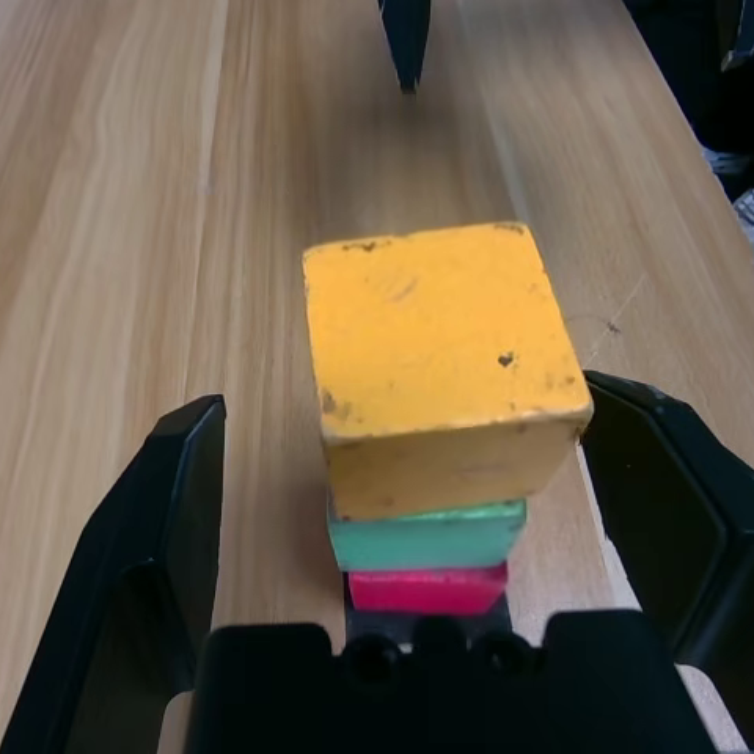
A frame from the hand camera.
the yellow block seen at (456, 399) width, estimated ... 1.6 in
